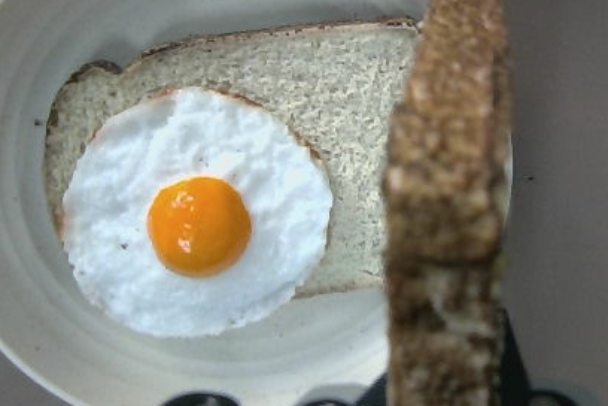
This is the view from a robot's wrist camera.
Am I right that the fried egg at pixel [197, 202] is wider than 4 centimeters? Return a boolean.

true

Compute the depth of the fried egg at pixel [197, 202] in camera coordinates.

Close to 23.5 centimeters.

